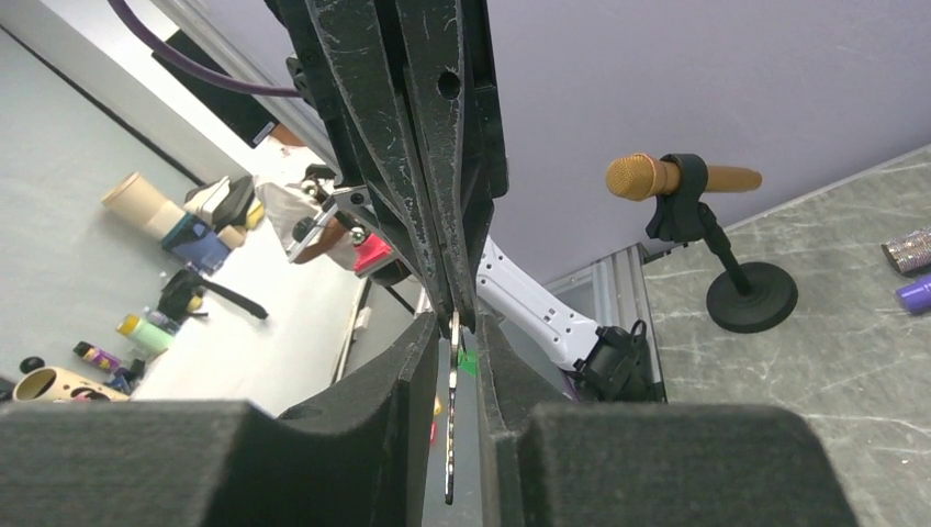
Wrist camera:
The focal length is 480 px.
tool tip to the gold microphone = 38.7 cm
